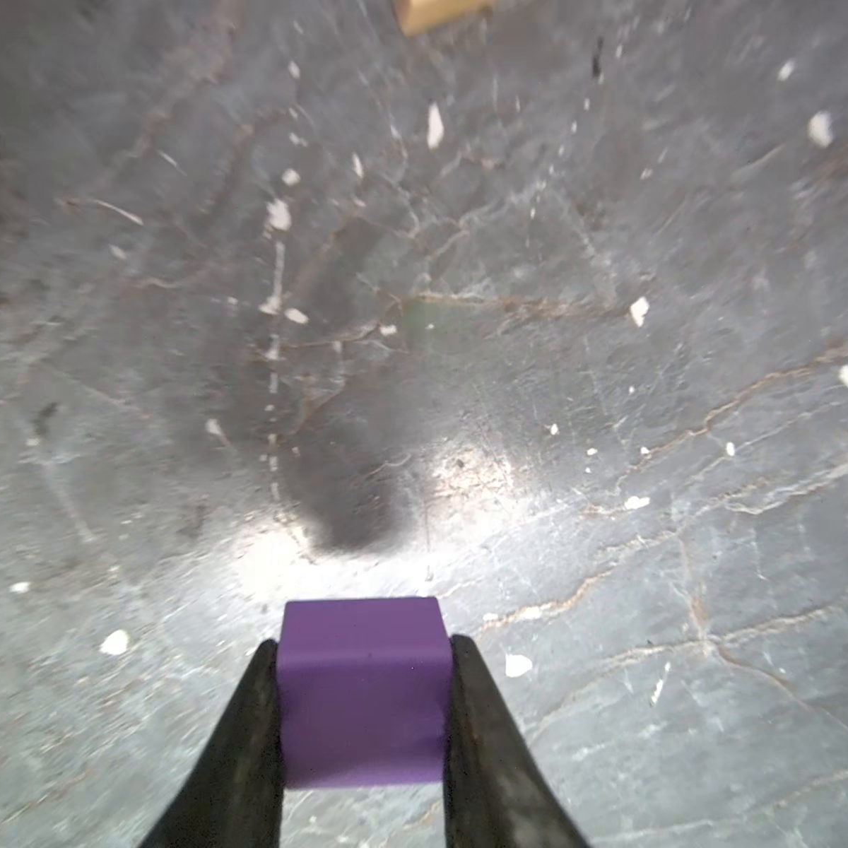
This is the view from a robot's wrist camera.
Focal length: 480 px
Input: I want to know how far the purple block is from the camera. [cm] Number only.
Output: 8.1
Input: Can I get the width of the purple block in cm? Number only.
Output: 2.9
